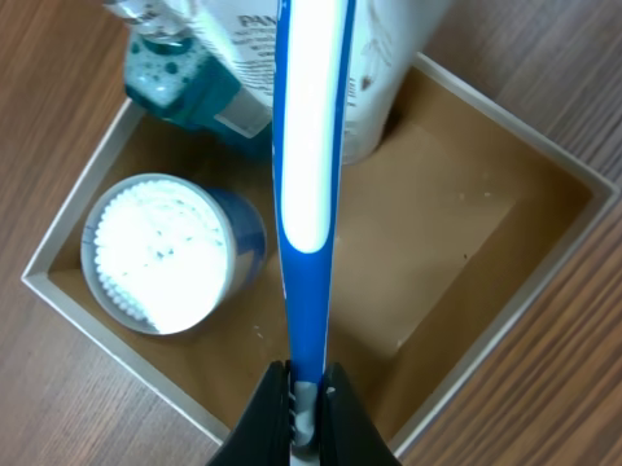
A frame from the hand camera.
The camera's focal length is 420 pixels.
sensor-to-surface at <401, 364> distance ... 10in
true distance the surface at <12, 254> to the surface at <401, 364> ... 12in
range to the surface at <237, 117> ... 8in
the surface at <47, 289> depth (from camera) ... 8in
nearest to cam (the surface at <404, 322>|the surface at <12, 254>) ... the surface at <404, 322>
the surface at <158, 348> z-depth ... 8in
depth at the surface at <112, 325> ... 8in
